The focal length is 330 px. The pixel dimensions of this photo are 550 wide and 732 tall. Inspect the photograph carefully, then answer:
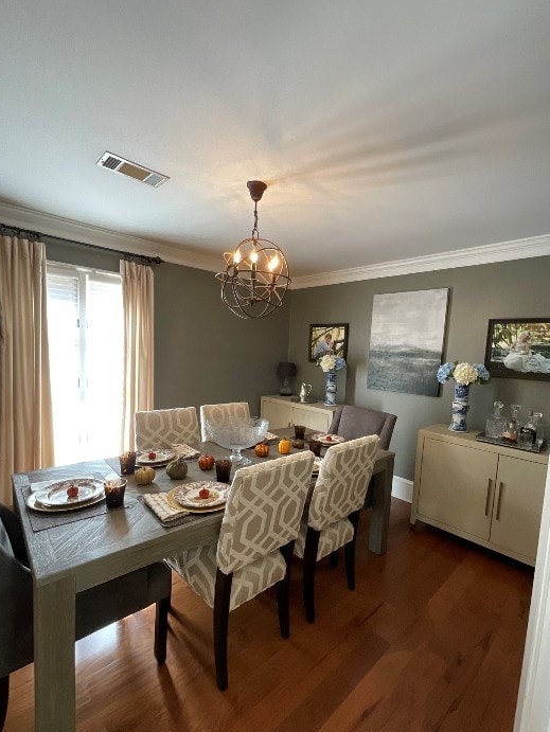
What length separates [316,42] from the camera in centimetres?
104

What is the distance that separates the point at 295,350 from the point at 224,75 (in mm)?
3448

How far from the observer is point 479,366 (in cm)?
265

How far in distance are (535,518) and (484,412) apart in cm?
92

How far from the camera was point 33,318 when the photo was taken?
8.57 ft

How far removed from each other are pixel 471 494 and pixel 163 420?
2.40 m

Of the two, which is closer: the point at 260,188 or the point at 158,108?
the point at 158,108

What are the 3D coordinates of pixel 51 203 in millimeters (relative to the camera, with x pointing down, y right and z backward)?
(-1149, -1593, -2406)

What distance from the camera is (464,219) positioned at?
228cm

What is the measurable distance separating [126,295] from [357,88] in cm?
253

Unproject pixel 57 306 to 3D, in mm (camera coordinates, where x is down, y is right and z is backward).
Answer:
(-497, -1850, -2838)

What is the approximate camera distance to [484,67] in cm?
109

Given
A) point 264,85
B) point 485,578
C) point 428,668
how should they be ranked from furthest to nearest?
point 485,578
point 428,668
point 264,85

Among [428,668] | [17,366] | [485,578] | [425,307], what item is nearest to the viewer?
[428,668]

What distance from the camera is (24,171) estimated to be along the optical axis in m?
1.95

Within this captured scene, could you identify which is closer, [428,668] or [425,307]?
[428,668]

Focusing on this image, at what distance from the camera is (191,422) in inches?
101

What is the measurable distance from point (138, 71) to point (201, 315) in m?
2.58

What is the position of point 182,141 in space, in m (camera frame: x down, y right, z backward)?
(-1.04, -0.42, -1.56)

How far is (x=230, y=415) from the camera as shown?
276 cm

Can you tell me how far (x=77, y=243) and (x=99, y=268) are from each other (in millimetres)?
245

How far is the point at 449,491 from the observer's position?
2.53 metres

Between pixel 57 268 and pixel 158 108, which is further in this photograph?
pixel 57 268
